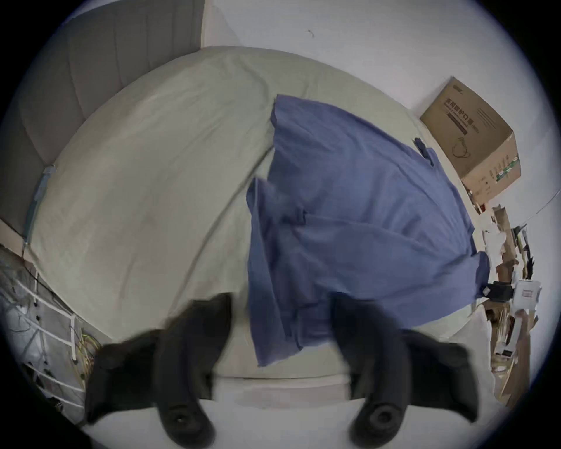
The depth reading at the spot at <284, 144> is 0.200 m.
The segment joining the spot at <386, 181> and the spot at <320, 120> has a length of 0.150 m.
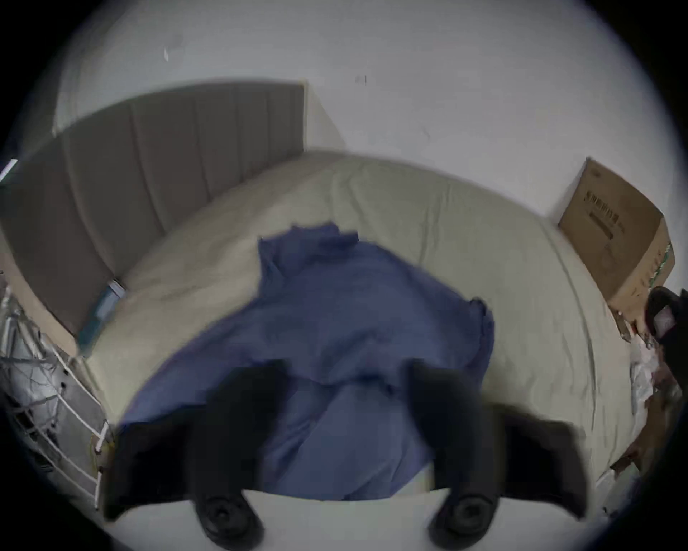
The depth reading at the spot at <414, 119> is 0.697 m.
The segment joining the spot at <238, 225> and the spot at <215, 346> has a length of 0.282 m.
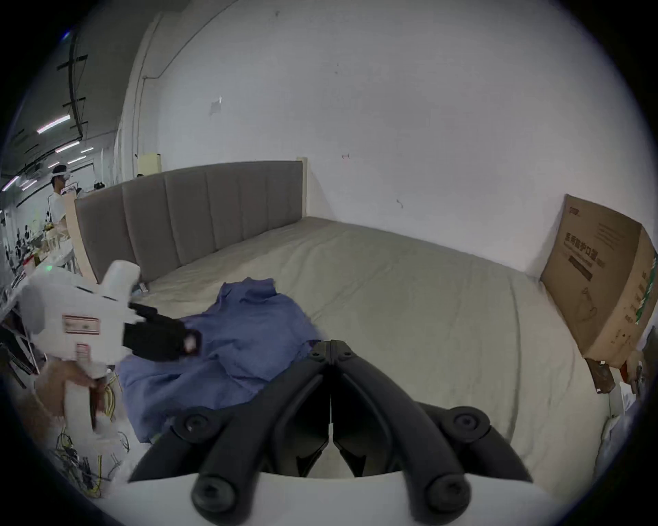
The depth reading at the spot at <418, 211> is 0.906 m.
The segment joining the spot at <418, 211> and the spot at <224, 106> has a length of 1.806 m.
